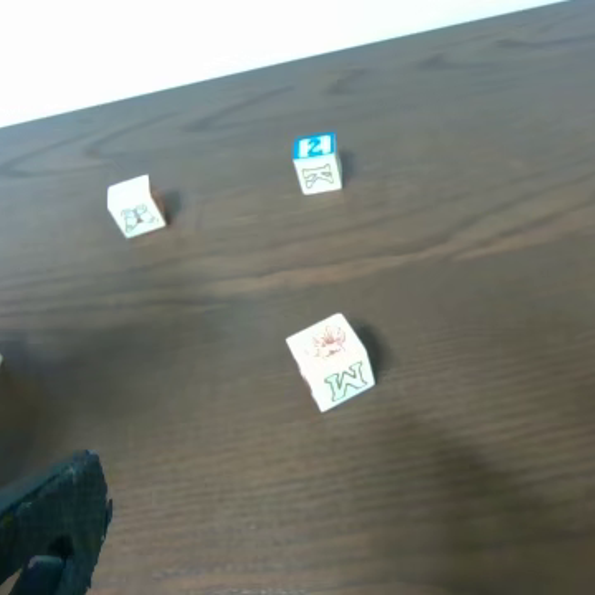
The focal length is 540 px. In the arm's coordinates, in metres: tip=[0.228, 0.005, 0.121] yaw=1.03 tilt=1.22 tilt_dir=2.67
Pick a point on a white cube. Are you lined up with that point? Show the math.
White cube: at (318, 166)
Going straight down, the gripper lands: below the picture
Gap right in the picture ≈ -0.051 m
Gap up in the picture ≈ 0.285 m
Picture right, in the arm's axes = (cos(yaw), sin(yaw)) = (cos(1.03), sin(1.03)) = (0.515, 0.857)
Picture up, in the arm's axes = (-sin(yaw), cos(yaw)) = (-0.857, 0.515)
Move = gap right × picture right + gap up × picture up = -0.051 × (0.515, 0.857) + 0.285 × (-0.857, 0.515) = (-0.271, 0.103) m
New position = tip + move = (0.228, 0.005) + (-0.271, 0.103) = (-0.043, 0.108) m
Distance to move = √((-0.271)² + 0.103²) = 0.290 m
Lined up (within 0.02 m)? 0.290 ≥ 0.02, so no
